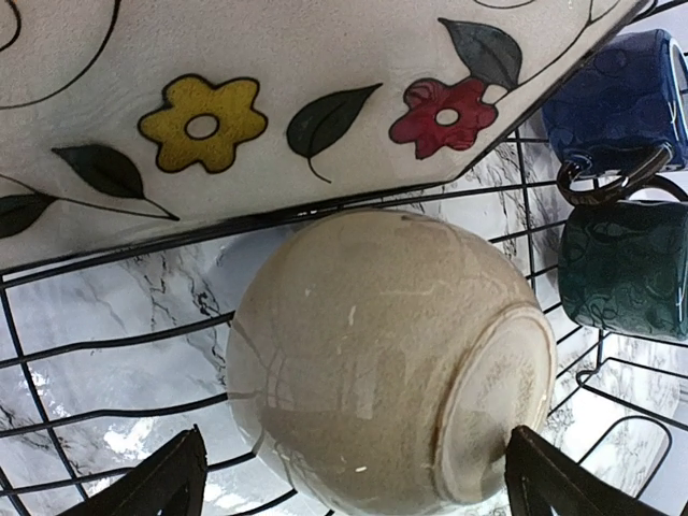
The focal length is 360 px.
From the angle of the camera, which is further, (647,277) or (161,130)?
(647,277)

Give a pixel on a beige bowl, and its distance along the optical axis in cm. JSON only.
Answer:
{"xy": [387, 355], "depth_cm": 7.8}

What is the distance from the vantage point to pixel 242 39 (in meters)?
0.065

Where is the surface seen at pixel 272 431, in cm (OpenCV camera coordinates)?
(-2.0, 4.2, 8.4)

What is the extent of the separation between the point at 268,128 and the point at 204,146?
0.018 m

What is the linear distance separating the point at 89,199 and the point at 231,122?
4.7 centimetres

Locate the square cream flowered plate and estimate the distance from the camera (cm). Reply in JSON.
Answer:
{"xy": [270, 96], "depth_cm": 8.5}

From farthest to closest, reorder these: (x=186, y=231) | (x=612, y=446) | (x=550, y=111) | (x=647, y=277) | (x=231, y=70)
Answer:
(x=612, y=446), (x=550, y=111), (x=647, y=277), (x=186, y=231), (x=231, y=70)

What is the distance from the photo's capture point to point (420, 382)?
76 millimetres

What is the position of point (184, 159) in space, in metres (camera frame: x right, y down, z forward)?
(-0.046, -0.029, 0.090)

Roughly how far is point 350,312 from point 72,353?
0.394 ft

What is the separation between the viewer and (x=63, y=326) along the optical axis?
0.113m

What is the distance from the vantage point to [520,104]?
111 millimetres

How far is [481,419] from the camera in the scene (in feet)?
0.270

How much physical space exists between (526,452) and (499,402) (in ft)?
0.052

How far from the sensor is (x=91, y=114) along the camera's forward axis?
0.063m

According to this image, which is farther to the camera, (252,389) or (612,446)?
(612,446)

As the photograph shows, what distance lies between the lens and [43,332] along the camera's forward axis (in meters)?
0.108

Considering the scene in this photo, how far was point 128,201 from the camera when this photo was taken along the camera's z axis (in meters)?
0.091
